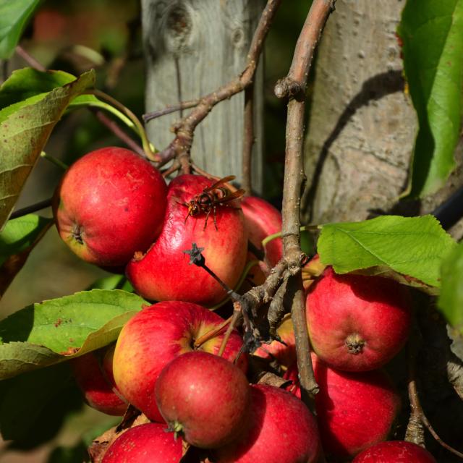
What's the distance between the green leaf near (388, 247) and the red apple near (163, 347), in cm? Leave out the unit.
11.6
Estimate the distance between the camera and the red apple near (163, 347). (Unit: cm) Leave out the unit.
47.0
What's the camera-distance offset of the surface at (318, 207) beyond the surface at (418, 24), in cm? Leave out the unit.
15.3
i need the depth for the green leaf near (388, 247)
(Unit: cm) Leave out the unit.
47.7
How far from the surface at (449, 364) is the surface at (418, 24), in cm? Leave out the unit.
18.3
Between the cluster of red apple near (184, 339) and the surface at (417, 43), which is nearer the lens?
cluster of red apple near (184, 339)
